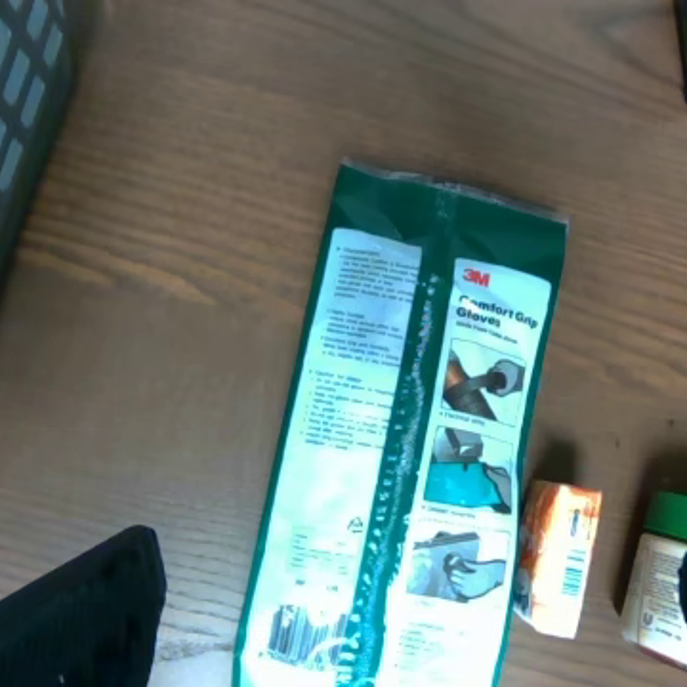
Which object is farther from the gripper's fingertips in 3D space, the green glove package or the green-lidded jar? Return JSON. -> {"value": "green-lidded jar"}
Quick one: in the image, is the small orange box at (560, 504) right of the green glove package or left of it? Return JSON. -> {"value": "right"}
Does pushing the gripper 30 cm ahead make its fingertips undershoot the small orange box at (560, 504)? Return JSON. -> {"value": false}
